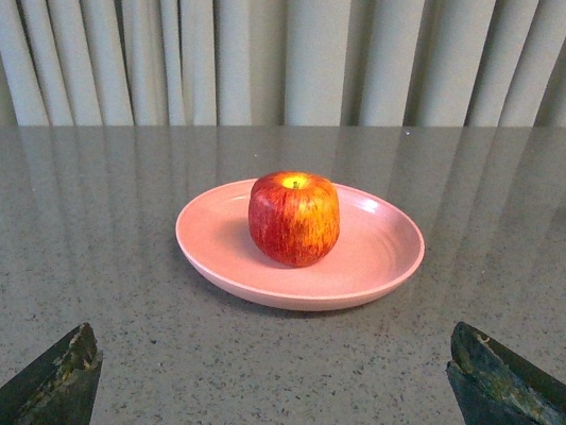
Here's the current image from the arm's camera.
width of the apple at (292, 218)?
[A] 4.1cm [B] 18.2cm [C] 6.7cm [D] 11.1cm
[C] 6.7cm
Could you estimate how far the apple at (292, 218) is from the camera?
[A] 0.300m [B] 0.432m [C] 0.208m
[A] 0.300m
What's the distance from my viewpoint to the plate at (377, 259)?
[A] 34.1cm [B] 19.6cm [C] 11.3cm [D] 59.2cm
[A] 34.1cm
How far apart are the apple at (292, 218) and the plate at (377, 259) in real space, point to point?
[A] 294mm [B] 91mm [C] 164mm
[B] 91mm
